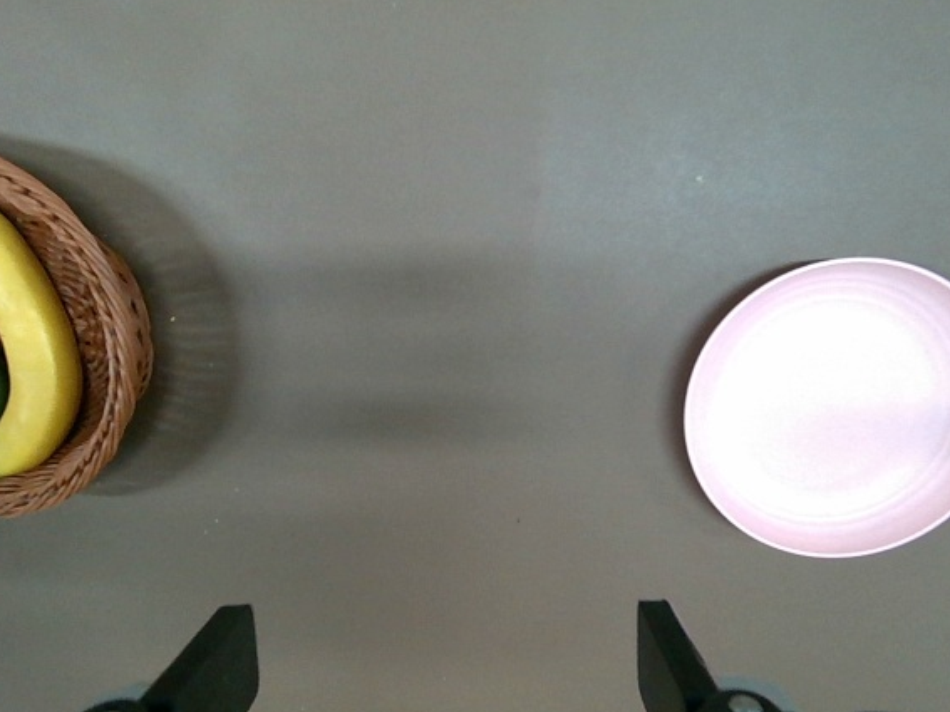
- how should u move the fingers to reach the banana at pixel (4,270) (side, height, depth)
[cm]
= left 30.0, up 9.9 and forward 26.6
